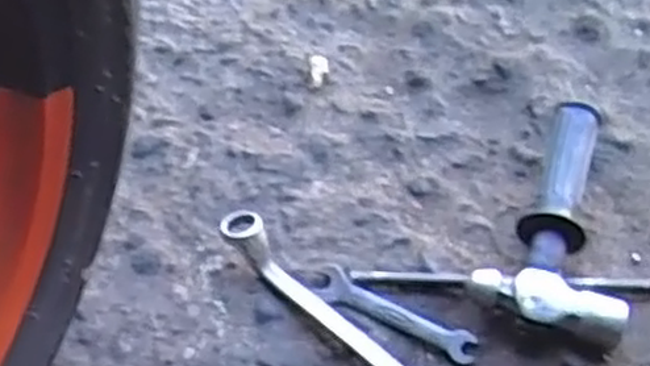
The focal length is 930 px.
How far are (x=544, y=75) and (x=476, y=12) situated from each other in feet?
0.322

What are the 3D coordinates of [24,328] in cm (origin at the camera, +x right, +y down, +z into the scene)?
(-17.3, 8.3, 54.7)

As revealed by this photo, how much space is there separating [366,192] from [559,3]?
28.4 centimetres

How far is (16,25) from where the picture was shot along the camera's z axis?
1.458ft

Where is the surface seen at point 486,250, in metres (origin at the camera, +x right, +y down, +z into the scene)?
(0.120, 0.050, 0.690)

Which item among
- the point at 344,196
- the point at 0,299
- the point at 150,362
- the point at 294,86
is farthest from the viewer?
the point at 294,86

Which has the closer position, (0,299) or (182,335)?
(0,299)

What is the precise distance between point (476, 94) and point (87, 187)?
0.379 m

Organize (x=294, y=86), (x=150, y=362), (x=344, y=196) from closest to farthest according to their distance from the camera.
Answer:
(x=150, y=362) → (x=344, y=196) → (x=294, y=86)

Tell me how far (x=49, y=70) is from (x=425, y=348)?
31.7 cm

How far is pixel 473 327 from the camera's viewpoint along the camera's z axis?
0.648 meters

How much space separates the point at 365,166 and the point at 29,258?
302mm

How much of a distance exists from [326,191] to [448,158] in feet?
0.340

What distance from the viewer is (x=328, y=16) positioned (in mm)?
869

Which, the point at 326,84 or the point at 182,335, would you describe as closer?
the point at 182,335

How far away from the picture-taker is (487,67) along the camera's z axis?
0.801 metres

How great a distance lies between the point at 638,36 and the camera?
32.12 inches

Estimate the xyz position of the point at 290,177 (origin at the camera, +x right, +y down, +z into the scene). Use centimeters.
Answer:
(-2.7, -0.5, 73.7)

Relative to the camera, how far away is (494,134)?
0.765 m

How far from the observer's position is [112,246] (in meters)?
0.708

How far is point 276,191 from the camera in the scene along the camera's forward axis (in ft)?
2.392

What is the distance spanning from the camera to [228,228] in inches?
26.44

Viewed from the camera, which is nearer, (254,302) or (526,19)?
(254,302)
